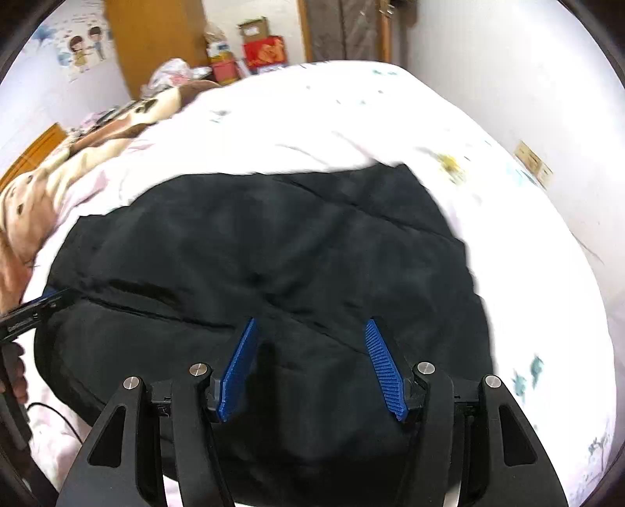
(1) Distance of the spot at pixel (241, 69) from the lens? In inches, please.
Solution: 66.9 in
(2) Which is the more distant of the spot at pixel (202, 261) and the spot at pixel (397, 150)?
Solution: The spot at pixel (397, 150)
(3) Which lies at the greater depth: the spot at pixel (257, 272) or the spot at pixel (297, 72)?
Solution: The spot at pixel (297, 72)
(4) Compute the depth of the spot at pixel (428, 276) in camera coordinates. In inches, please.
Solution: 6.1 in
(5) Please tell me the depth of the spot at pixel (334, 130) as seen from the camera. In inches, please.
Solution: 13.3 in
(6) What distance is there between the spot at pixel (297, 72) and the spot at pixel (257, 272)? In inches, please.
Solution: 35.1 in
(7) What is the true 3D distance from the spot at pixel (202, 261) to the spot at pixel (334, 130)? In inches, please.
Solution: 11.8 in
